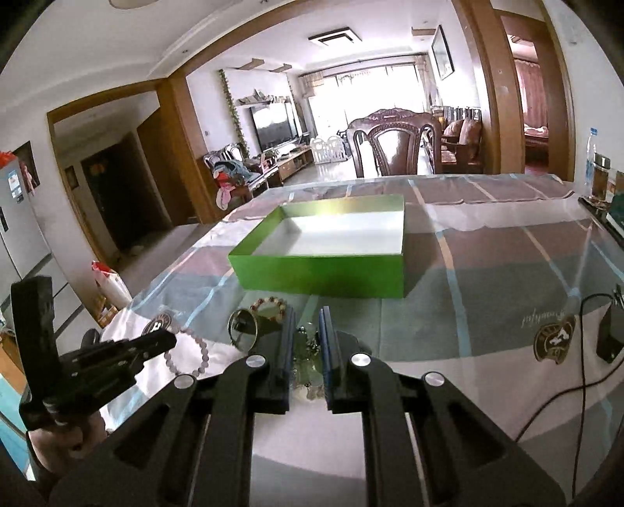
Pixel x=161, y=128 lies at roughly 2.9 m from the camera.
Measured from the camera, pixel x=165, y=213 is 3.8 m away.
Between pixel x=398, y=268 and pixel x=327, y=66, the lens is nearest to pixel x=398, y=268.
